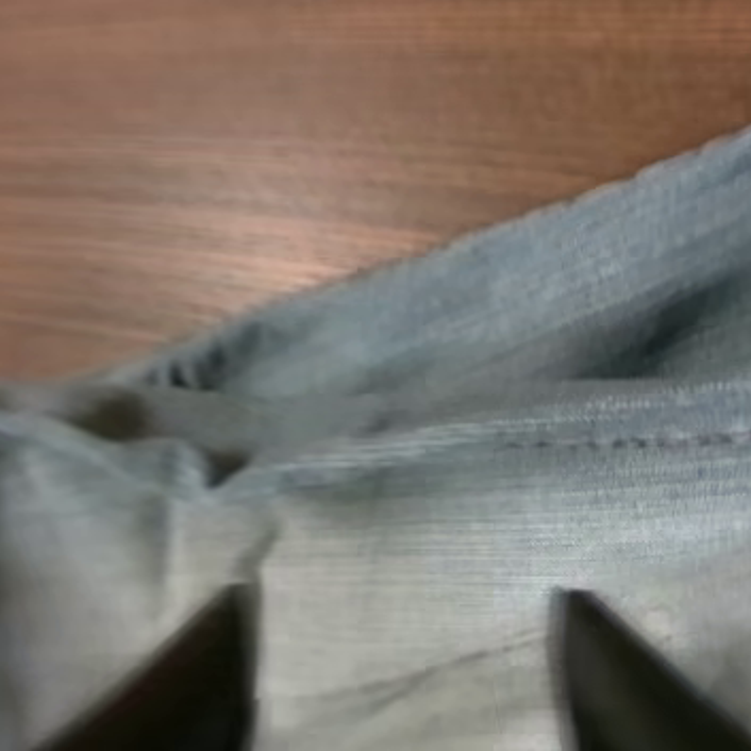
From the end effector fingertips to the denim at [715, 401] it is 9.0 centimeters.
